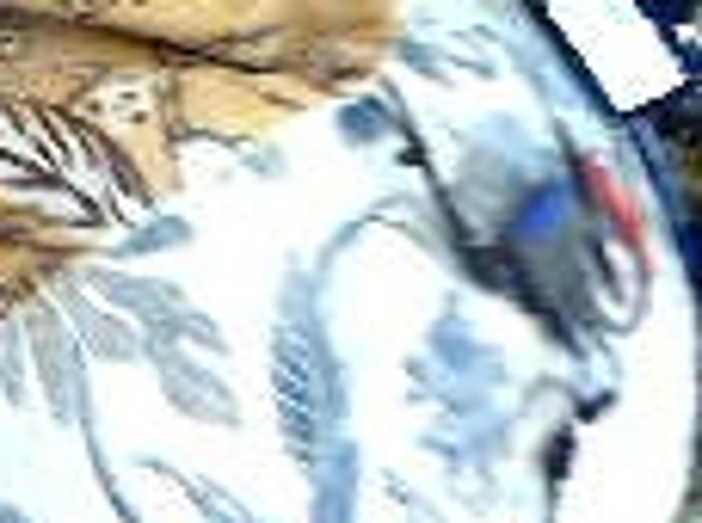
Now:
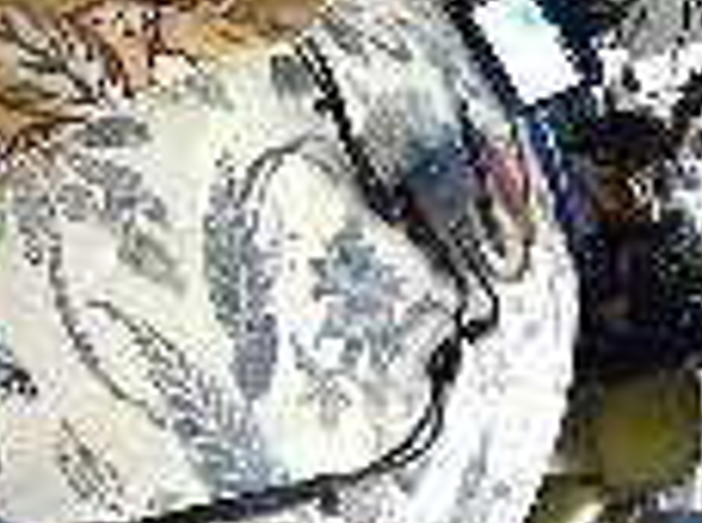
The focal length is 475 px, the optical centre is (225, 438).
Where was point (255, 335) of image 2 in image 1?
[334, 466]
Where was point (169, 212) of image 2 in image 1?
[222, 329]
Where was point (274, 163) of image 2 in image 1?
[349, 240]
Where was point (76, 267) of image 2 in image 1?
[114, 420]
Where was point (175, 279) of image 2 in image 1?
[234, 414]
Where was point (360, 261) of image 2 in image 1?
[459, 349]
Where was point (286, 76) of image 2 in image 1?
[357, 126]
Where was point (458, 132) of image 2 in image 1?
[561, 157]
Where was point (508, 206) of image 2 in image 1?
[622, 239]
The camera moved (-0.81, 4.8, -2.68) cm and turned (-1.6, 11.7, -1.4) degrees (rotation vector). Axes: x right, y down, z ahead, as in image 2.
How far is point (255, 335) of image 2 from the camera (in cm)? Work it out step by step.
In image 1: (334, 466)
Lens distortion: small
Corrected for the turn = (334, 466) rotated by (1.6, -11.7, 1.4) degrees = (235, 454)
Shift in y = 454 - 335 = 119 px
Pixels from centre = 454 - 438 = 16 px
Depth = (focal length * move down - pixels from centre * move ahead) / shift = (475 * 4.8 - 16 * (-2.68)) / 119 = (2280 - (-42.88)) / 119 = 2322.88 / 119 = 19.5 cm
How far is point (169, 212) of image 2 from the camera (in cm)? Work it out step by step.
In image 1: (222, 329)
Lens distortion: too large to triangulate
Depth by eye ≈ 17.0 cm
